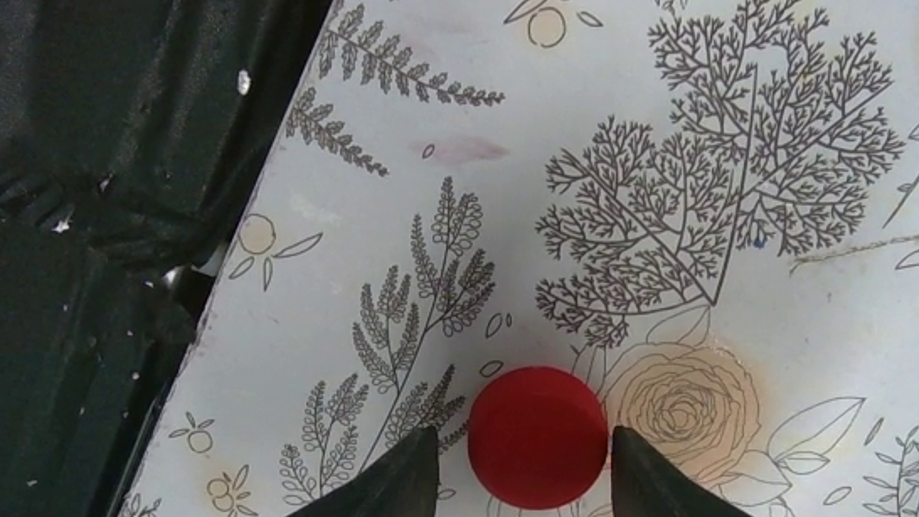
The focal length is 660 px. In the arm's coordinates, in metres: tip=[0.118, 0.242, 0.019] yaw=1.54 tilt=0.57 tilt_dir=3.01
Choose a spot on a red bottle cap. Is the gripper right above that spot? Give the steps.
Red bottle cap: pixel (537, 425)
Spot straight below the gripper: (522, 442)
Error right in the image ≈ 0.004 m
Error up in the image ≈ 0.006 m
Image right, in the arm's axes = (cos(yaw), sin(yaw)) = (cos(1.54), sin(1.54)) = (0.031, 1.000)
Image up, in the arm's axes = (-sin(yaw), cos(yaw)) = (-1.000, 0.031)
Move = error right · image right + error up · image up = 0.004 · (0.031, 1.000) + 0.006 · (-1.000, 0.031) = (-0.006, 0.004) m
Goal = tip + move = (0.118, 0.242) + (-0.006, 0.004) = (0.112, 0.246) m
Length of the move = √((-0.006)² + 0.004²) = 0.007 m
Lined up (within 0.02 m)? 0.007 < 0.02, so yes
